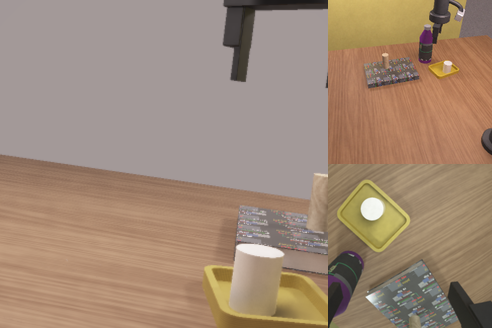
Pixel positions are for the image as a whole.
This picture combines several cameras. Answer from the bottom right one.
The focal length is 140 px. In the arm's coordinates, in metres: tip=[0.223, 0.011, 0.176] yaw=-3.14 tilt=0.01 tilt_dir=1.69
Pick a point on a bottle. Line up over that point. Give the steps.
Bottle: pixel (341, 273)
Spot straight below the gripper: (395, 237)
Error right in the picture ≈ -0.078 m
Error up in the picture ≈ -0.031 m
Picture right, in the arm's axes = (cos(yaw), sin(yaw)) = (cos(-3.14), sin(-3.14)) = (-1.000, -0.002)
Picture up, in the arm's axes = (-sin(yaw), cos(yaw)) = (0.002, -1.000)
Move = error right × picture right + error up × picture up = -0.078 × (-1.000, -0.002) + (-0.031) × (0.002, -1.000) = (0.078, 0.031) m
New position = tip + move = (0.223, 0.011) + (0.078, 0.031) = (0.301, 0.042) m
Distance to move = √(0.078² + 0.031²) = 0.084 m
Already lined up (within 0.02 m)? 0.084 ≥ 0.02, so no
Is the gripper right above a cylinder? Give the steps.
Cylinder: pixel (372, 208)
Spot straight below the gripper: (395, 237)
Error right in the picture ≈ -0.033 m
Error up in the picture ≈ 0.056 m
Picture right, in the arm's axes = (cos(yaw), sin(yaw)) = (cos(-3.14), sin(-3.14)) = (-1.000, -0.002)
Picture up, in the arm's axes = (-sin(yaw), cos(yaw)) = (0.002, -1.000)
Move = error right × picture right + error up × picture up = -0.033 × (-1.000, -0.002) + 0.056 × (0.002, -1.000) = (0.033, -0.056) m
New position = tip + move = (0.223, 0.011) + (0.033, -0.056) = (0.256, -0.045) m
Distance to move = √(0.033² + (-0.056)²) = 0.065 m
Lined up (within 0.02 m)? 0.065 ≥ 0.02, so no
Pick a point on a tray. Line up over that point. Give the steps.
Tray: pixel (378, 228)
Spot straight below the gripper: (395, 237)
Error right in the picture ≈ -0.031 m
Error up in the picture ≈ 0.019 m
Picture right, in the arm's axes = (cos(yaw), sin(yaw)) = (cos(-3.14), sin(-3.14)) = (-1.000, -0.002)
Picture up, in the arm's axes = (-sin(yaw), cos(yaw)) = (0.002, -1.000)
Move = error right × picture right + error up × picture up = -0.031 × (-1.000, -0.002) + 0.019 × (0.002, -1.000) = (0.031, -0.019) m
New position = tip + move = (0.223, 0.011) + (0.031, -0.019) = (0.254, -0.008) m
Distance to move = √(0.031² + (-0.019)²) = 0.036 m
Already lined up (within 0.02 m)? 0.036 ≥ 0.02, so no
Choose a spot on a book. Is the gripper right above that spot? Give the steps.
Book: pixel (413, 299)
Spot straight below the gripper: (395, 237)
Error right in the picture ≈ 0.039 m
Error up in the picture ≈ -0.131 m
Picture right, in the arm's axes = (cos(yaw), sin(yaw)) = (cos(-3.14), sin(-3.14)) = (-1.000, -0.002)
Picture up, in the arm's axes = (-sin(yaw), cos(yaw)) = (0.002, -1.000)
Move = error right × picture right + error up × picture up = 0.039 × (-1.000, -0.002) + (-0.131) × (0.002, -1.000) = (-0.039, 0.131) m
New position = tip + move = (0.223, 0.011) + (-0.039, 0.131) = (0.184, 0.142) m
Distance to move = √((-0.039)² + 0.131²) = 0.137 m
Lined up (within 0.02 m)? 0.137 ≥ 0.02, so no
